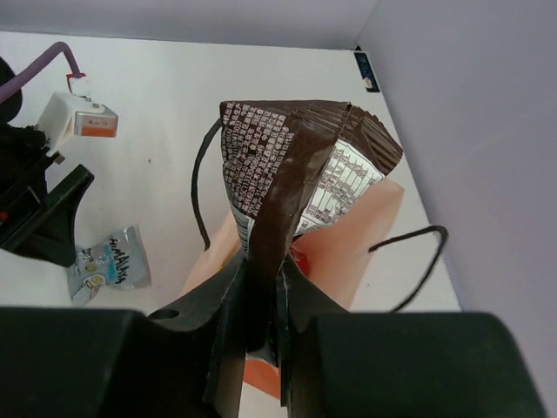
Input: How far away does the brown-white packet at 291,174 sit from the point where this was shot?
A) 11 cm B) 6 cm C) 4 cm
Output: A)
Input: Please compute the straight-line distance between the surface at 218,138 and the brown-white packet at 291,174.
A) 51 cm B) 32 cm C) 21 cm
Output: A)
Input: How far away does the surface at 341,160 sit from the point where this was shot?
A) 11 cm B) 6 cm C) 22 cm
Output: A)
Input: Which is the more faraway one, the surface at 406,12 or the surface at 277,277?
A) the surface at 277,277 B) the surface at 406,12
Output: B)
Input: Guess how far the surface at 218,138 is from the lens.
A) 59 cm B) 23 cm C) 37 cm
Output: A)
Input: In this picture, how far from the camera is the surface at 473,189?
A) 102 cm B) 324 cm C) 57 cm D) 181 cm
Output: C)
